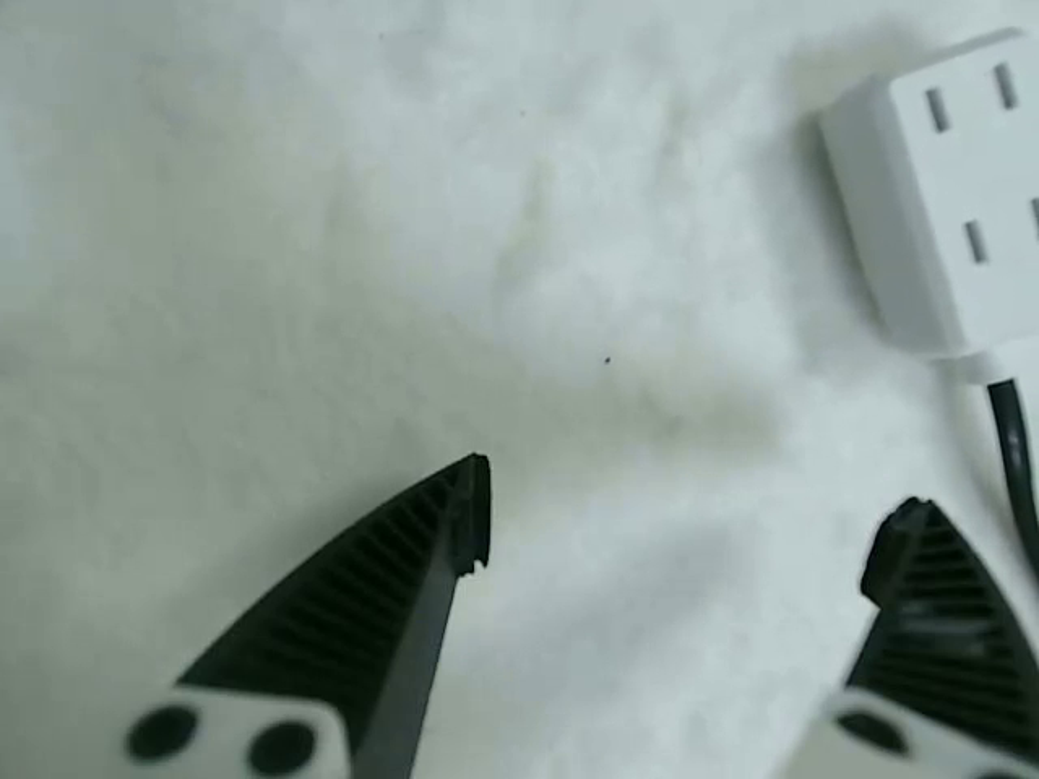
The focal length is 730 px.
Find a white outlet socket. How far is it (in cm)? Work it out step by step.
Position in the image: (958, 197)
Edge pixels: (925, 66), (988, 345)
Span in the image = sqrt((988 - 925)**2 + (345 - 66)**2) = 286 px
Real span ~ 4.8 cm
Distance from the camera = focal length * real span / span in the image = 730 * 4.8 / 286 = 12.3 cm
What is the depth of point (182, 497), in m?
0.135
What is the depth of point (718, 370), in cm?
14.3
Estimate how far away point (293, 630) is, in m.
0.089
